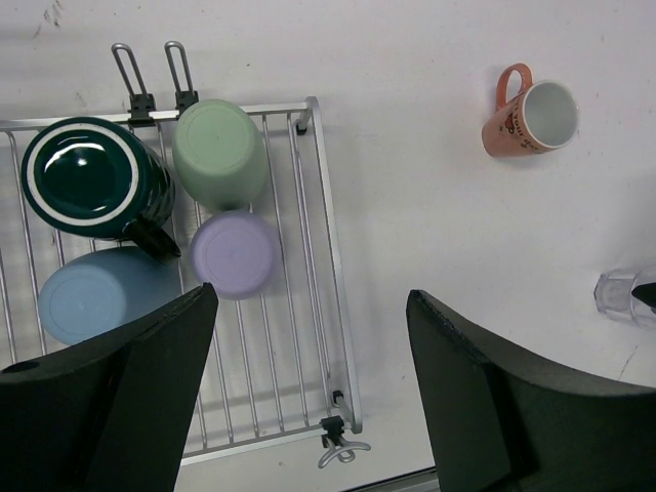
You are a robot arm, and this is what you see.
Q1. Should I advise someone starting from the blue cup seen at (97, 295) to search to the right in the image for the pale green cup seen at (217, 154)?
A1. yes

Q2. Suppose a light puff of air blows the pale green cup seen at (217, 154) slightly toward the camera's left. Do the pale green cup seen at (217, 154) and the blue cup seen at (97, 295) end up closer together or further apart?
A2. closer together

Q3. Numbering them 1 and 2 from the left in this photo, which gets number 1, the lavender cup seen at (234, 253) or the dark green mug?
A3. the dark green mug

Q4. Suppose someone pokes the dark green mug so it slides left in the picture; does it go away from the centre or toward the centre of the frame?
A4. away from the centre

